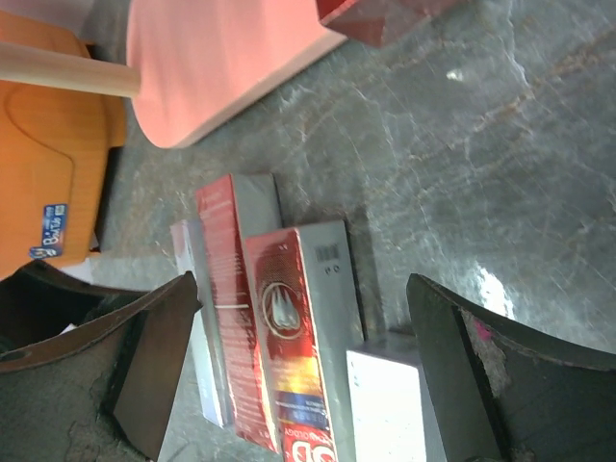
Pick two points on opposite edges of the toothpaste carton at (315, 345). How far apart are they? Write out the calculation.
Real size ~ 6.6 cm
Edges: (263, 354), (362, 337)
Apparent size = sqrt((362 - 263)**2 + (354 - 337)**2) = 100 px
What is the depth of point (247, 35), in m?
0.246
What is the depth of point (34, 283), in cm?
24.8
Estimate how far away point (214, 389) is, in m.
0.296
